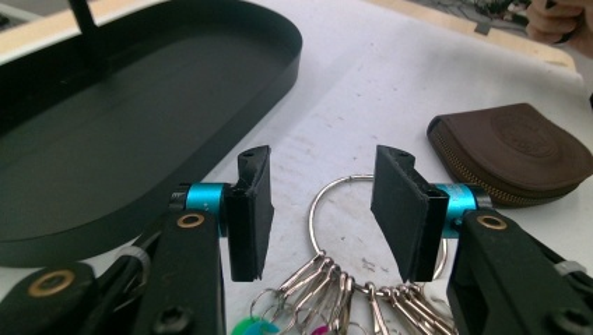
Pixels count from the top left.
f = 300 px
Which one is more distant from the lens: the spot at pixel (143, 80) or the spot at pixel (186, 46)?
The spot at pixel (186, 46) is further away.

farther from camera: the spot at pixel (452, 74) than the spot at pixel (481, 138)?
Yes.

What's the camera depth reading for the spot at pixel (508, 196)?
That's 0.202m.

